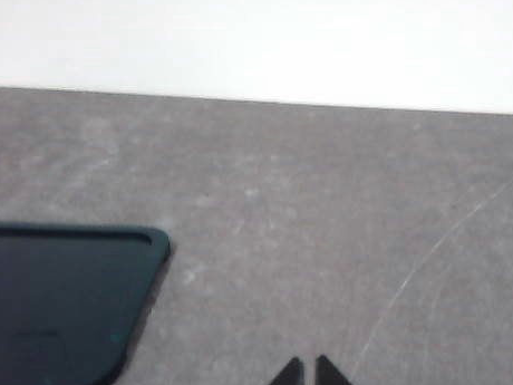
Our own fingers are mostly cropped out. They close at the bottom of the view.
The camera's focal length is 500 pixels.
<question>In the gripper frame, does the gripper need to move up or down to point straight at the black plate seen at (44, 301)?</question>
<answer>Down.</answer>
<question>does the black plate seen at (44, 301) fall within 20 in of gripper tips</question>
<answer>Yes.</answer>
